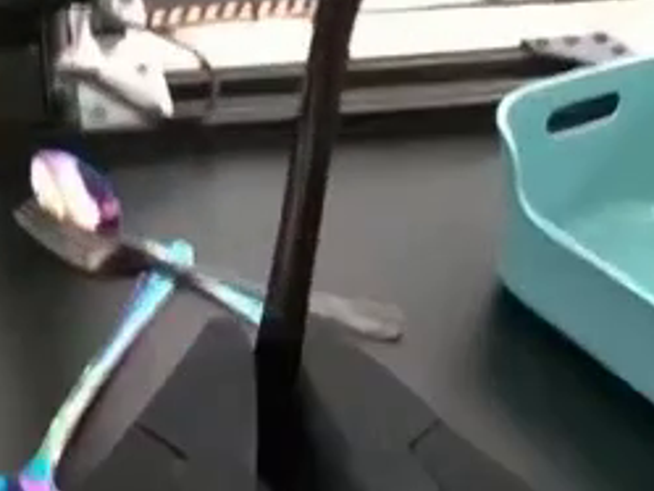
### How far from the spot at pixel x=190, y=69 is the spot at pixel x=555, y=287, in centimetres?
Approx. 25.7 centimeters.

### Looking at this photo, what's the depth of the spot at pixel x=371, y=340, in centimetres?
Approx. 35.7 centimeters.

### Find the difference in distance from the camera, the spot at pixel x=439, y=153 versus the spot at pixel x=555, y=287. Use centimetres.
Approx. 14.0 centimeters.

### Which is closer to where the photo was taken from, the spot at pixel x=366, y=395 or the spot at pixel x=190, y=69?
The spot at pixel x=366, y=395.

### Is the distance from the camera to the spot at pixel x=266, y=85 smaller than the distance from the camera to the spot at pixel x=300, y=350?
No.

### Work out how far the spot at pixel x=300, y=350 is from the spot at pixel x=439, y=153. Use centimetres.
Approx. 40.2 centimeters.

